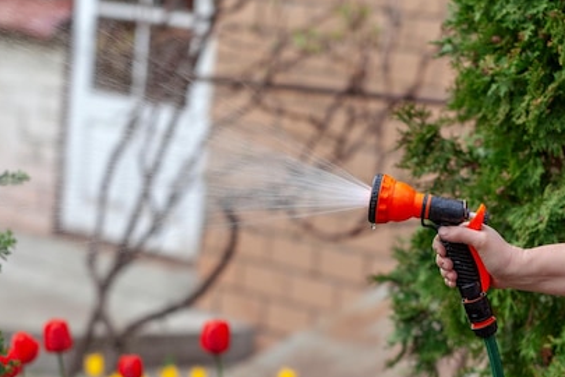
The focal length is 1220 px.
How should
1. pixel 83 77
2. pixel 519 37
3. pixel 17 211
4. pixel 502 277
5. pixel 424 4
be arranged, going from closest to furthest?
1. pixel 502 277
2. pixel 519 37
3. pixel 17 211
4. pixel 424 4
5. pixel 83 77

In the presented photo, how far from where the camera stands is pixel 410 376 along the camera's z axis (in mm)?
3183

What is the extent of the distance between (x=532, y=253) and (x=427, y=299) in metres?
0.82

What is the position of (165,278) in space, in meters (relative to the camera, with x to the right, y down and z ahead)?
(-0.74, 0.57, 7.69)

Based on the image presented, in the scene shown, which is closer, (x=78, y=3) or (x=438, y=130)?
(x=438, y=130)

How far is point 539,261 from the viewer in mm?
2078

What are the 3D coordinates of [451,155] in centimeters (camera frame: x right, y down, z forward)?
(40, -8, 288)

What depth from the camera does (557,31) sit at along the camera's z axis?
99.1 inches

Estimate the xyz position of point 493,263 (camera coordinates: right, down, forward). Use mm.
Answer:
(356, 126, 2072)

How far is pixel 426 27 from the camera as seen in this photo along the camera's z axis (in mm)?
6092

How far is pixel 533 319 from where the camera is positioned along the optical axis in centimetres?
279

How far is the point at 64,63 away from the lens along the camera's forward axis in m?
6.74

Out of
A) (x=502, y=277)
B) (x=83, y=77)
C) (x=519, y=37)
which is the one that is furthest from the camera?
(x=83, y=77)

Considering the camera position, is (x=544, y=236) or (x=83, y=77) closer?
(x=544, y=236)

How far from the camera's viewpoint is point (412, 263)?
3.03 m

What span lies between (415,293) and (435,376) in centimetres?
22

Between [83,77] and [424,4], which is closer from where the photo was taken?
[424,4]

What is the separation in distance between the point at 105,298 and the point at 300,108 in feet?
5.42

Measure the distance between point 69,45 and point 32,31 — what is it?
1.05 m

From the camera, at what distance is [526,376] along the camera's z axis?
281 centimetres

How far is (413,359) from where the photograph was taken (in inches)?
127

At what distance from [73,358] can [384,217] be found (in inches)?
146

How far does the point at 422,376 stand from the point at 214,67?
156 inches
